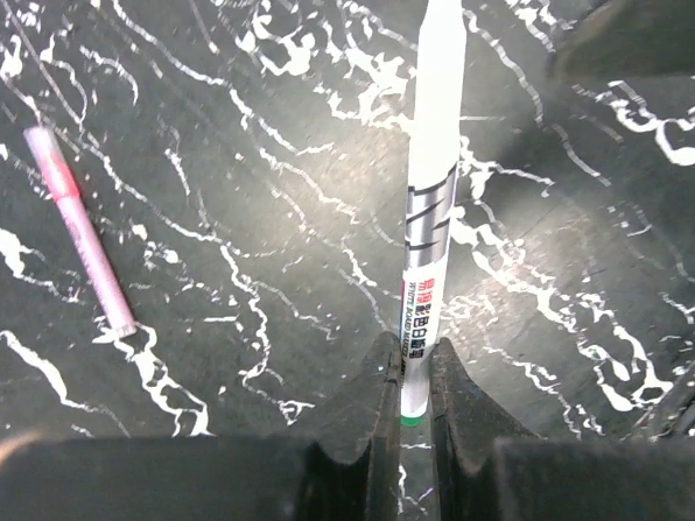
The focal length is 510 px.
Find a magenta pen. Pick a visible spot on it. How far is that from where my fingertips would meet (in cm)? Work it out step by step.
Where the fingertips would meet: at (415, 344), depth: about 14.9 cm
Magenta pen: at (82, 231), depth: about 26.8 cm
Forward = object depth - fingertip depth = 26.8 - 14.9 = 11.9 cm
Right of the fingertips: about -18.1 cm
Down from the fingertips: about -4.6 cm
Distance = sqrt(forward^2 + right^2 + down^2) = sqrt(11.9^2 + (-18.1)^2 + (-4.6)^2) = 22.1 cm
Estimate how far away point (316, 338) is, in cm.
30.0
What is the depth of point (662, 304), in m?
0.334
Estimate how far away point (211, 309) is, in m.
0.290
